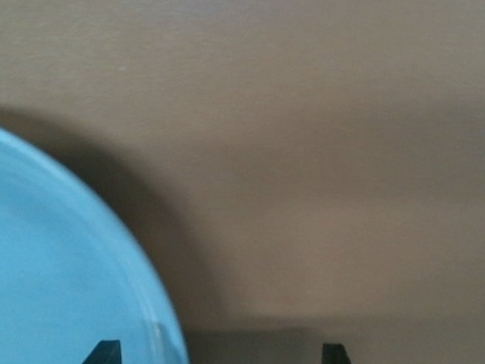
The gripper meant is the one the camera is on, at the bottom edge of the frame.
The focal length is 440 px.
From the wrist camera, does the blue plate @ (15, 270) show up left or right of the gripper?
left

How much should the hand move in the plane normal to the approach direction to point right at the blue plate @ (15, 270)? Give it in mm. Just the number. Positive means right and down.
-82, -32

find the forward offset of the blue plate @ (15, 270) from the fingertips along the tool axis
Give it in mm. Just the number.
11

